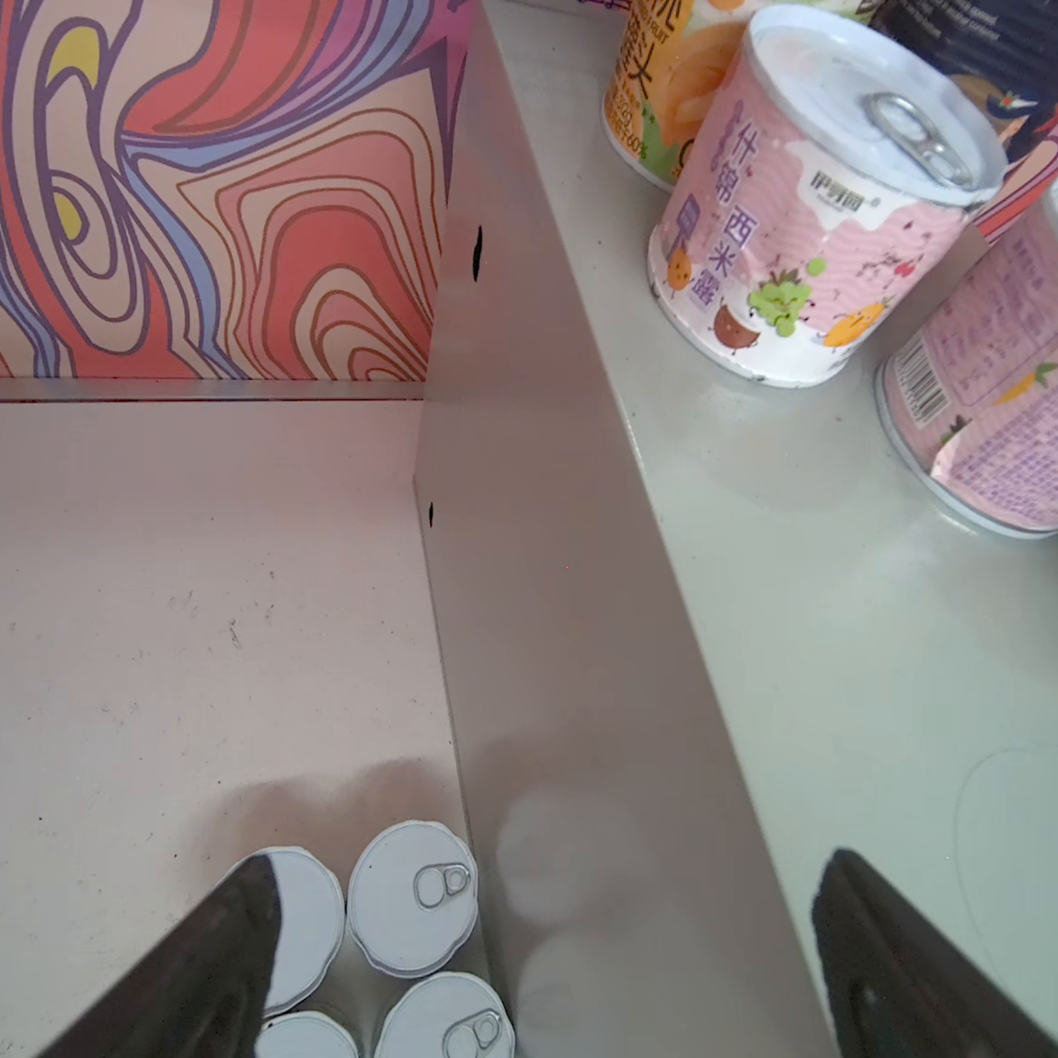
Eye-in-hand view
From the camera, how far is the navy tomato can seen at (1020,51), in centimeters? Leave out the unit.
19.3

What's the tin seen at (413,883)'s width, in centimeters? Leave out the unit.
7.2

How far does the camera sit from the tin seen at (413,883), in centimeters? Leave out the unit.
35.8

